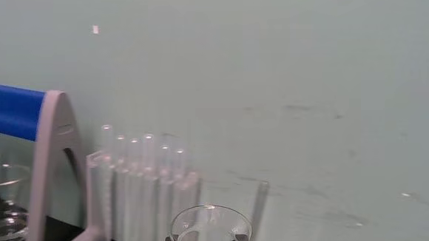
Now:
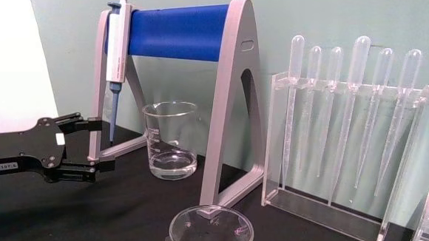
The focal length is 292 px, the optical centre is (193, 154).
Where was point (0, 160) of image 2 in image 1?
out of view
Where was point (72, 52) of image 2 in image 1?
out of view
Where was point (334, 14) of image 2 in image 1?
[139, 107]
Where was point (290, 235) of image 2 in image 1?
out of view
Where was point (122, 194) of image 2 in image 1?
out of view
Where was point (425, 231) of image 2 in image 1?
out of view
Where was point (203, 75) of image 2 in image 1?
hidden
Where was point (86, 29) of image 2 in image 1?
out of view
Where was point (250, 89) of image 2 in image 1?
[74, 162]
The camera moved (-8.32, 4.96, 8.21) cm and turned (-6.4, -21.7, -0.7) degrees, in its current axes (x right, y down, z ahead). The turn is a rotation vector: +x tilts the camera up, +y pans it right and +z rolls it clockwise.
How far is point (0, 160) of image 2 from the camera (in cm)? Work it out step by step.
Match in image 1: out of view, so can't triangulate
Depth ~ 30.1 cm
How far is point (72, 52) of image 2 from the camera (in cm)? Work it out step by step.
Match in image 1: out of view, so can't triangulate
Depth ~ 82.3 cm
